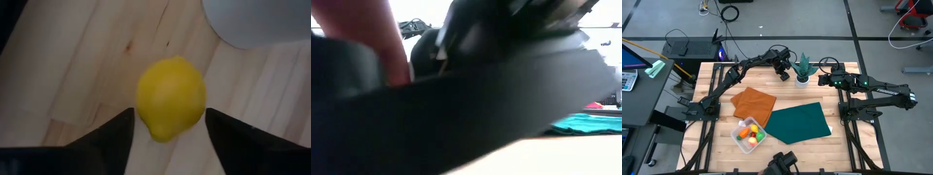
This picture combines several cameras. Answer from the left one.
need width of the lemon near (171, 97)
Report lengths in centimeters. Tell me briefly.
The true width of the lemon near (171, 97) is 5 centimeters.
